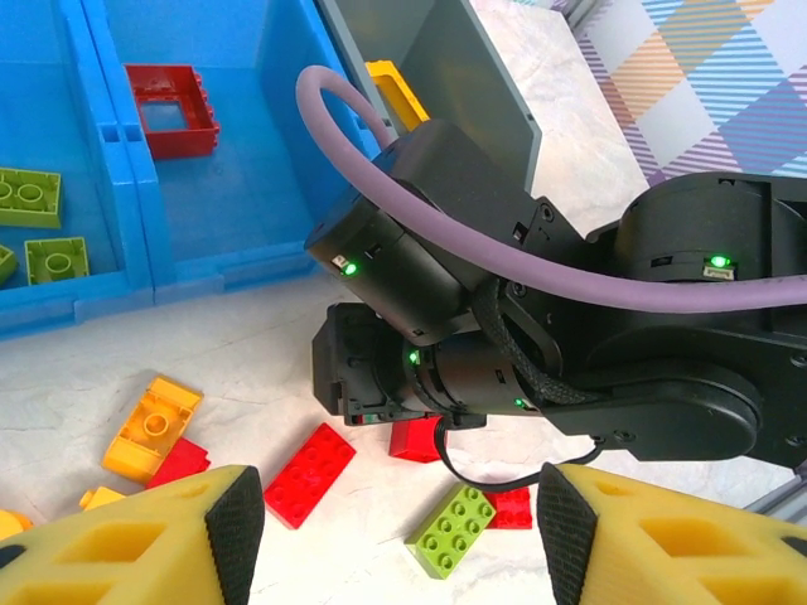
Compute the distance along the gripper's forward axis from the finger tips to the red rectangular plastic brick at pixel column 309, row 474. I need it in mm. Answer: around 173 mm
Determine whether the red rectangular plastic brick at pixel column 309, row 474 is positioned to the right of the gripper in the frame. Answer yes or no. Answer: no
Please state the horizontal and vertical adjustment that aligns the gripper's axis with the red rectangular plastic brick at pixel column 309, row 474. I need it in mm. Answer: left 57 mm; down 169 mm
